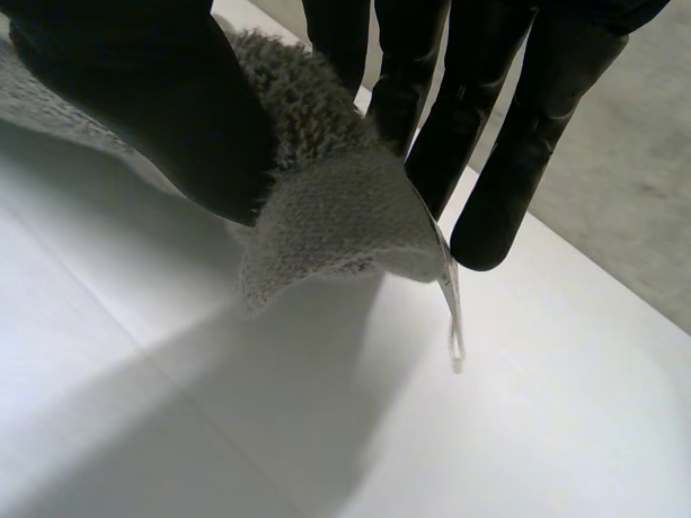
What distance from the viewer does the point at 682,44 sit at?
479 millimetres

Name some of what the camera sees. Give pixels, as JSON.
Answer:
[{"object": "small white label", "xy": [454, 309]}]

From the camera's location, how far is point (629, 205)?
54.9 centimetres

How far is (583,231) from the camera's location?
0.58m

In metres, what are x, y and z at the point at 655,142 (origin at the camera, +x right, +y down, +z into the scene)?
(0.364, -0.137, 0.517)

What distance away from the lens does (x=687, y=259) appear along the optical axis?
53.8 centimetres

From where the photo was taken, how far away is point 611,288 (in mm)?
533

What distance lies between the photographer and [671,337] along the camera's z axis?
20.20 inches

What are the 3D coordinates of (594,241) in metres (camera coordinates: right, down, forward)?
(0.328, -0.023, 0.581)

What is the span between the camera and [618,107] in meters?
0.52

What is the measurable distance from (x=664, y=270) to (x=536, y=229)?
0.539ft

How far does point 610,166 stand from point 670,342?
219mm

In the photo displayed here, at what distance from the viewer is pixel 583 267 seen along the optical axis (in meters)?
0.55
